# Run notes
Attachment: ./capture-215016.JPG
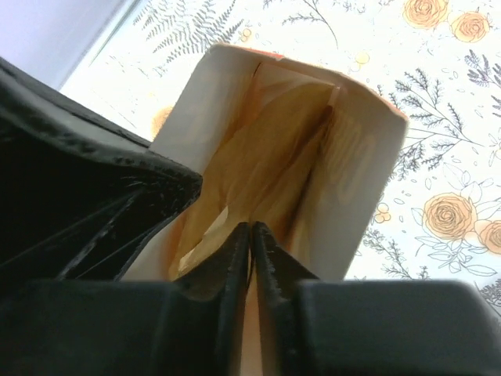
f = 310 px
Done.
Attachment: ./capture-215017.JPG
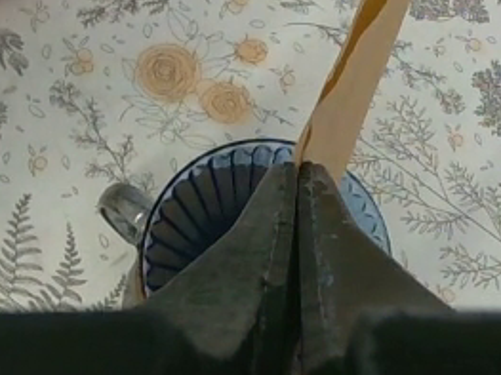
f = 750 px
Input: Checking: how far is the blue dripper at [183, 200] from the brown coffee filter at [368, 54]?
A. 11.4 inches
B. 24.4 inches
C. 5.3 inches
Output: C.
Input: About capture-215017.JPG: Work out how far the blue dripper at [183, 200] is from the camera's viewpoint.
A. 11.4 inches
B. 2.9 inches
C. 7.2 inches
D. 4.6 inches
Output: A.
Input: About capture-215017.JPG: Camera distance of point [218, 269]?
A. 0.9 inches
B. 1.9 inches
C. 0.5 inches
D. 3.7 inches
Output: D.
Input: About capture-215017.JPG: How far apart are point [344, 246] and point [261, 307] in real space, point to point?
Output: 0.9 inches
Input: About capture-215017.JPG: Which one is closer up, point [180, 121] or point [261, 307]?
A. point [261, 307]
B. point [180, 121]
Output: A.
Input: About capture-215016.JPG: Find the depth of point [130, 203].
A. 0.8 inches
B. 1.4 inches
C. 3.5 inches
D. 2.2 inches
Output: C.
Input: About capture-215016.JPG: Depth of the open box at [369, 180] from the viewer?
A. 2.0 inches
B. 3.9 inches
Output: B.
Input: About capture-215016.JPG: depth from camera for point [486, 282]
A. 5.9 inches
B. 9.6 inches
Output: B.
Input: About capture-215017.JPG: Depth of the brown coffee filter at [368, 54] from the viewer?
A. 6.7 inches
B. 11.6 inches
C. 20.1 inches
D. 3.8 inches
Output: A.
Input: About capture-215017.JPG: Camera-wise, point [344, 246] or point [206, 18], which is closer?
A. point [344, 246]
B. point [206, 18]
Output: A.
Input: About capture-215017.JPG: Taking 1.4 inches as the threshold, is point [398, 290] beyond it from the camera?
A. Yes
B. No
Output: A.
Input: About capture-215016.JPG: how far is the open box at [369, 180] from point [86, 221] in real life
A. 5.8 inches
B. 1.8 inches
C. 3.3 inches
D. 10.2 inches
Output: C.
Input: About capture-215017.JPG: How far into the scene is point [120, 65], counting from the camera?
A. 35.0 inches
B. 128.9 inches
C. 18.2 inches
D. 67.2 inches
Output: C.
